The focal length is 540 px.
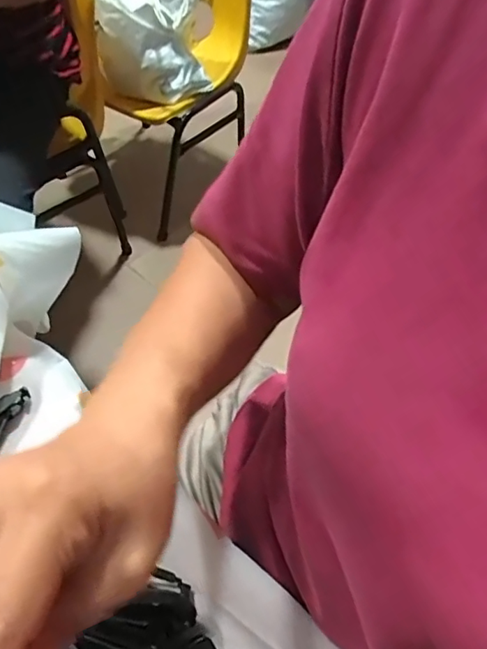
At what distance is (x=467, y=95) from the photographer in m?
0.198

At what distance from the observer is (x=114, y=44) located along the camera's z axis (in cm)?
102.6

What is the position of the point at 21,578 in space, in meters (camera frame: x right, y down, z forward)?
(-0.062, 0.071, 0.146)

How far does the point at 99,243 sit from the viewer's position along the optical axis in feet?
4.022

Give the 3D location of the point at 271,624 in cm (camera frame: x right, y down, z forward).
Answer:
(1.6, 17.9, 32.1)

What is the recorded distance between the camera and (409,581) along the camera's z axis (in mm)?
227

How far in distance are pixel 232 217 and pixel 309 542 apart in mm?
189

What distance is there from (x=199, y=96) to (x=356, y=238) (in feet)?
3.352

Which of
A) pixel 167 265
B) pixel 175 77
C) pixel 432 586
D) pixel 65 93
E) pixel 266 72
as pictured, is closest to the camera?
pixel 432 586

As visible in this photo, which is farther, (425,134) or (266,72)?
(266,72)

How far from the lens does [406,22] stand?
206 millimetres

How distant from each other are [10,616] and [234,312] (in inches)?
8.03

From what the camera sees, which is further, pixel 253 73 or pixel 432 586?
pixel 253 73

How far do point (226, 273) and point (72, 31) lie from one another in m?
0.710

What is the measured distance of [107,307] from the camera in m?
1.202

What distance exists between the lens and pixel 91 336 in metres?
1.180

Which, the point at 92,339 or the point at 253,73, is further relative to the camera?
the point at 253,73

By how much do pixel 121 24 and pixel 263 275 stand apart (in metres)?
0.908

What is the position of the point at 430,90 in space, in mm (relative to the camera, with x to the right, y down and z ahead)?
(68, -86, 204)

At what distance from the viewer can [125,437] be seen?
0.667ft

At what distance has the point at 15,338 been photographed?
1.355ft

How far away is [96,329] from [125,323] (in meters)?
0.068

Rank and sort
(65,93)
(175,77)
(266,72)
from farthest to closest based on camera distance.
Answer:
(266,72) > (175,77) > (65,93)
